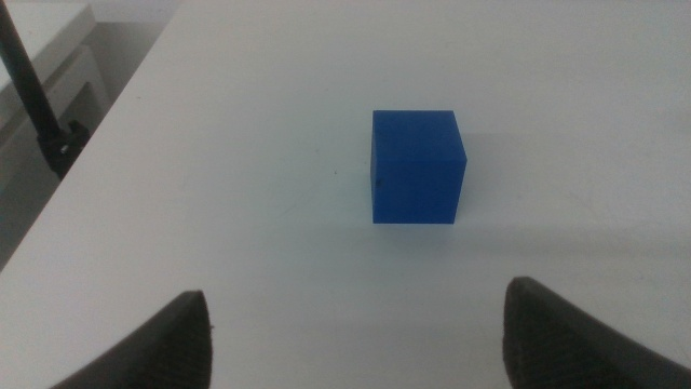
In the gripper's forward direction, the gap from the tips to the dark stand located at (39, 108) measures 33.5 centimetres.
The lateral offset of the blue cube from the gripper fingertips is 3.4 centimetres right.
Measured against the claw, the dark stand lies left.
